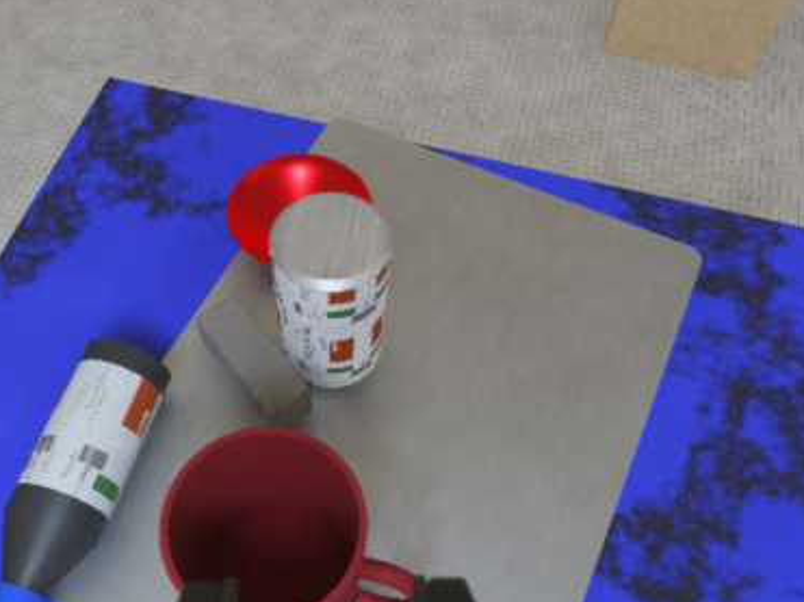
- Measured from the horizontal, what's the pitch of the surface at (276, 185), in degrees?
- ~39 degrees.
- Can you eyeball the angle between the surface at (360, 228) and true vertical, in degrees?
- ~90 degrees.
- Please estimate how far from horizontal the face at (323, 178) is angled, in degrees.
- ~42 degrees.
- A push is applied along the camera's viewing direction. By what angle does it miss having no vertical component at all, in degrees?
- ~57 degrees.
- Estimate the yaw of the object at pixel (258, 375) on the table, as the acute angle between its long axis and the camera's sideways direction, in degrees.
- ~51 degrees.
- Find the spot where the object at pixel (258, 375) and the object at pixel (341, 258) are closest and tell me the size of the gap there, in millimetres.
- ~5 mm.
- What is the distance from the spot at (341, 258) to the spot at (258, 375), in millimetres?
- ~104 mm.
